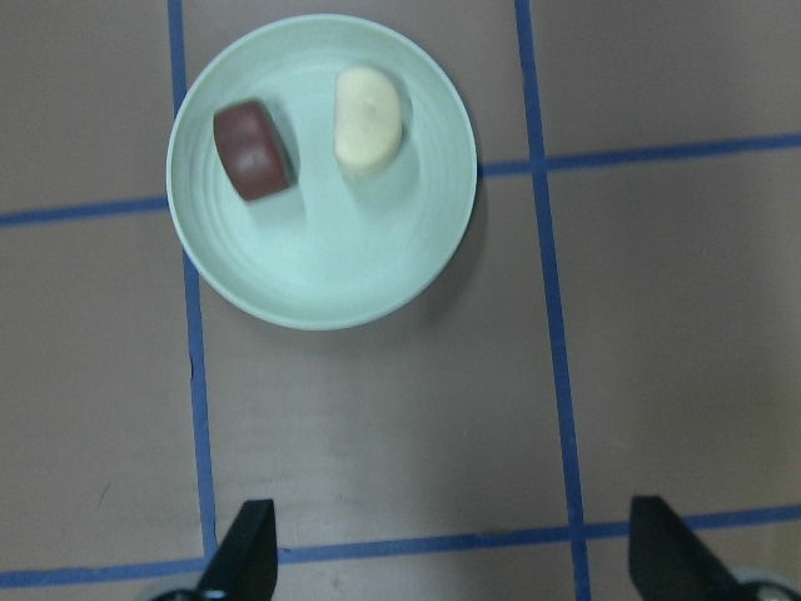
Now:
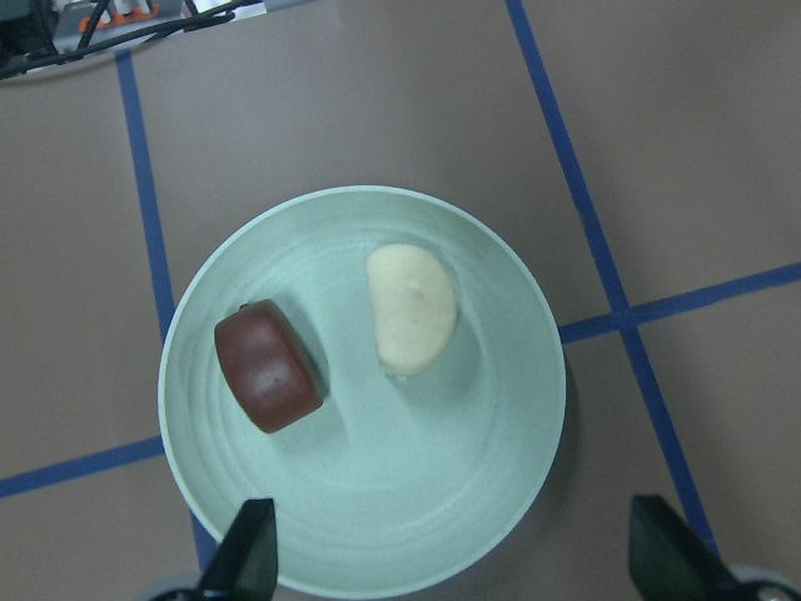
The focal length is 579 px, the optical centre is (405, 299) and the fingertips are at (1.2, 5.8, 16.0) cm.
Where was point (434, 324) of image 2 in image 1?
[380, 134]
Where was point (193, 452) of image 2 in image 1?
[190, 208]
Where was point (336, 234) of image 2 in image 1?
[320, 56]
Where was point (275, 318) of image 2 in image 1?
[262, 114]
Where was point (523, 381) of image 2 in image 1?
[445, 197]
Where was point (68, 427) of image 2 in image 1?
[96, 177]
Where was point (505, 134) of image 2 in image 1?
out of view
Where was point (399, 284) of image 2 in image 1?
[358, 99]
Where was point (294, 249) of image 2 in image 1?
[286, 63]
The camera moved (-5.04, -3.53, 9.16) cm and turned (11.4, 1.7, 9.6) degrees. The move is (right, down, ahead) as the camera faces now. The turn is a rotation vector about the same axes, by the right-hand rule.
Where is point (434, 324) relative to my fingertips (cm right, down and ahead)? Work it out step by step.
Same point in image 1: (380, 134)
Lens distortion: small
With the camera's turn undone = (380, 134) rotated by (-11.4, -1.7, -9.6) degrees = (347, 260)
Disparity in x = 347 − 434 = -87 px
Pixels from centre = 347 − 405 = -58 px
Depth = (focal length × move right − pixels from centre × move ahead) / disparity = (579 × (-5.04) − (-58) × 9.16) / (-87) = (-2918.16 − (-531.28)) / (-87) = -2386.88 / (-87) = 27.4 cm
Right of the camera = (x − centre x) × depth / focal length = (434 − 405) × 27.4 / 579 = 1.4 cm
Down from the camera = (y − centre y) × depth / focal length = (324 − 299) × 27.4 / 579 = 1.2 cm
Offset = (right, down, depth) − fingertips = (1.4, 1.2, 27.4) − (1.2, 5.8, 16.0) = (0.2, -4.6, 11.4) cm
Is that point where the fingertips would close? no
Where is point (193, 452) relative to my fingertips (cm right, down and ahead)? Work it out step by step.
Same point in image 1: (190, 208)
Lens distortion: small
With the camera's turn undone = (190, 208) rotated by (-11.4, -1.7, -9.6) degrees = (169, 362)
Disparity in y = 362 − 452 = -90 px
Pixels from centre = 362 − 299 = 63 px
Depth = (focal length × move down − pixels from centre × move ahead) / disparity = (579 × (-3.53) − 63 × 9.16) / (-90) = (-2043.87 − 577.08) / (-90) = -2620.95 / (-90) = 29.1 cm
Right of the camera = (x − centre x) × depth / focal length = (193 − 405) × 29.1 / 579 = -10.7 cm
Down from the camera = (y − centre y) × depth / focal length = (452 − 299) × 29.1 / 579 = 7.7 cm
Offset = (right, down, depth) − fingertips = (-10.7, 7.7, 29.1) − (1.2, 5.8, 16.0) = (-11.9, 1.9, 13.1) cm
Is that point where the fingertips would close? no
